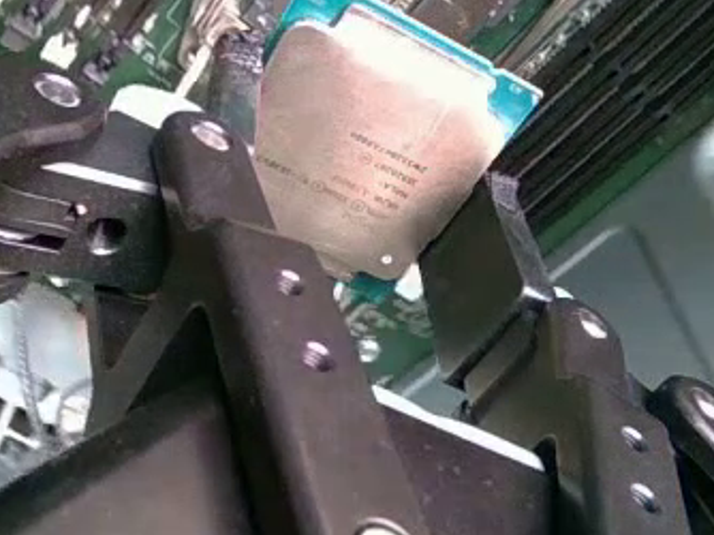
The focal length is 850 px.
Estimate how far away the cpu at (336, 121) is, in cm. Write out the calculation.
Physical size ~ 4.2 cm
Edge pixels: (262, 79), (466, 196)
Size in pixels = sqrt((466 - 262)**2 + (196 - 79)**2) = 235 px
Depth = focal length * physical size / size in pixels = 850 * 4.2 / 235 = 15.2 cm
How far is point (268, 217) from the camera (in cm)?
10.1
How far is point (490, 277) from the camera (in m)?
0.134
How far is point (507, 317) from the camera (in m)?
0.126
